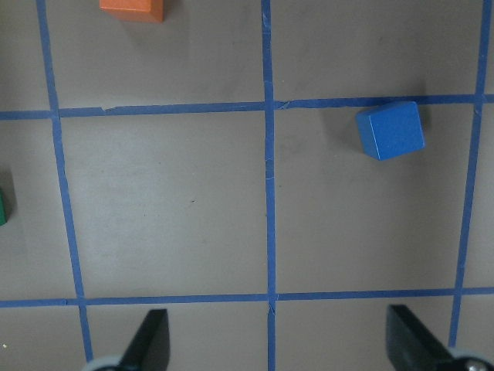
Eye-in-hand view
The left-right offset of the green block @ (2, 209) with respect to the end effector is thirty-one centimetres to the left.
Along the camera's viewing axis, the green block @ (2, 209) is forty-three centimetres out.
